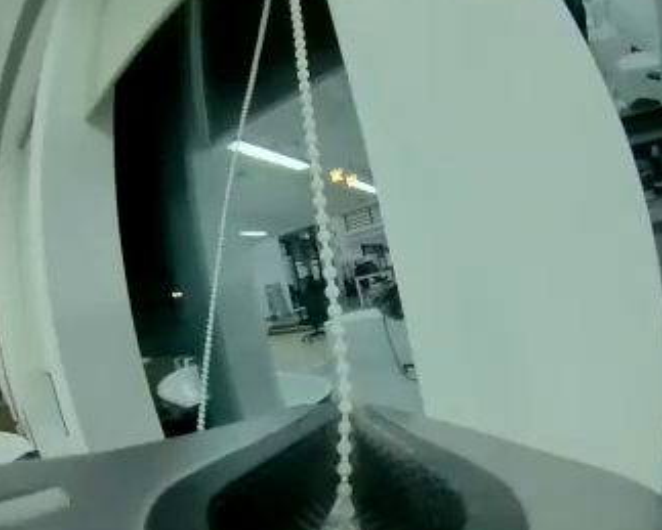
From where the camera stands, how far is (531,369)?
3.14 inches

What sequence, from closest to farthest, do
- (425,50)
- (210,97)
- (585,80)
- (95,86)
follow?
1. (585,80)
2. (425,50)
3. (95,86)
4. (210,97)

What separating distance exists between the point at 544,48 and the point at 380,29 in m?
0.058

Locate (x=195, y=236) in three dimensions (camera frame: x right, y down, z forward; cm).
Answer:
(-40.4, -8.4, 89.1)

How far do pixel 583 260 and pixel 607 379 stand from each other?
0.119ft

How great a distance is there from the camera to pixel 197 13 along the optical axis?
0.953 metres

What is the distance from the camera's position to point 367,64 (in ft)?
0.331

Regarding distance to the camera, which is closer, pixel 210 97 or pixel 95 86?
pixel 95 86

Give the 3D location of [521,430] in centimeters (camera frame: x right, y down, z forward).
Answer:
(6.0, 5.4, 8.2)

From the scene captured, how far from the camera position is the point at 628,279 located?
6.3cm

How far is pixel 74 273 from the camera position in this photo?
57.3 centimetres

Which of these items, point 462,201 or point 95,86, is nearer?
point 462,201

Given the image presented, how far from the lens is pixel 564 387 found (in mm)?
74

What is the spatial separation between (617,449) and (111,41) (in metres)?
0.977

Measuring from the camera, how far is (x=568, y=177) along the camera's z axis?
0.230 ft

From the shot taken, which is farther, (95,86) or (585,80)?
(95,86)

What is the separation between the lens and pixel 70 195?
1.914ft

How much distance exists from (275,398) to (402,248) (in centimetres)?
100.7

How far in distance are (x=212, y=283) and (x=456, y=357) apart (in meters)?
0.878

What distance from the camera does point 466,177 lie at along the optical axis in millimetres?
87

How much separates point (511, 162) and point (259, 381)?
0.994 meters

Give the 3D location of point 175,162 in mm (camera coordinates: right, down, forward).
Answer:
(-505, -325, 922)

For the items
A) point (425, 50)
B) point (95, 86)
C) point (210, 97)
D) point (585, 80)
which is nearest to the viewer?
point (585, 80)
